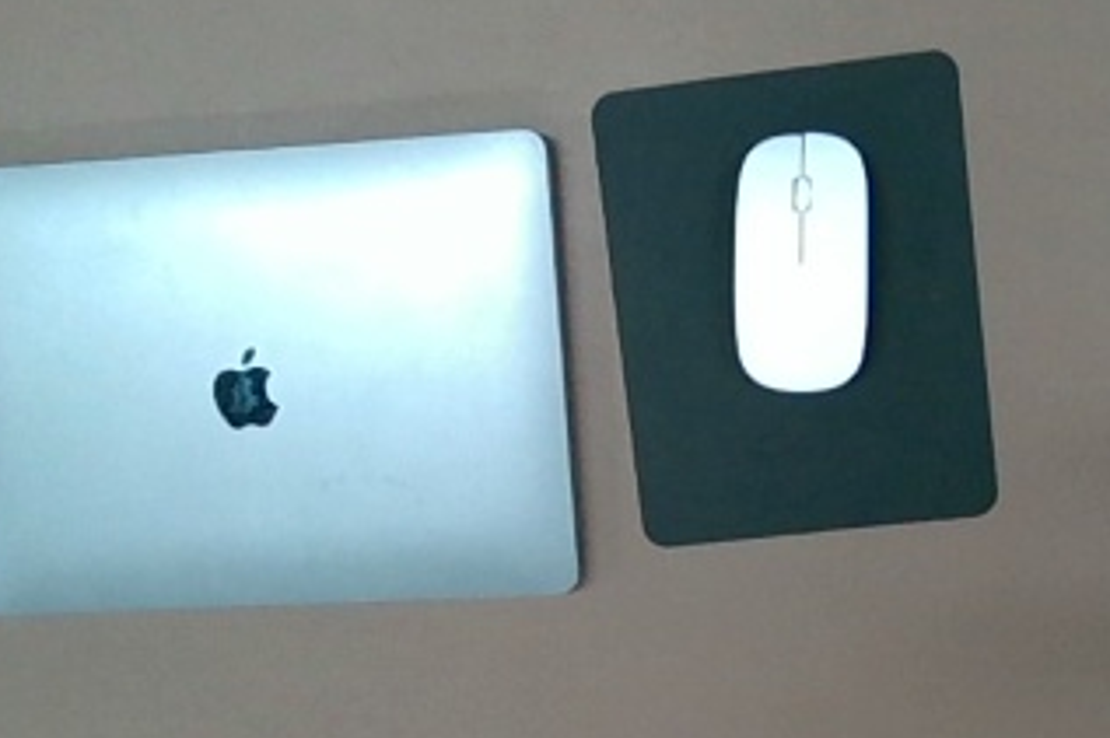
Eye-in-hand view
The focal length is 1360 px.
Which side of the frame, left or right, would you cut away to lose the laptop while keeping the white mouse?
Left.
If your backpack had only a little room left, which would be easier to squeeze in: the laptop or the white mouse?
The white mouse.
If a lid made to fit the laptop were put over the white mouse, would it be too small?
No.
If you pan a magnifier upward starting at the photo's bottom edge, which of the laptop or the white mouse does it pass over first?
The laptop.
Which border of the frame, right or left, lies furthest from the laptop?
Right.
Would the laptop have a smaller row number than the white mouse in an image array where row 0 is the top?
No.
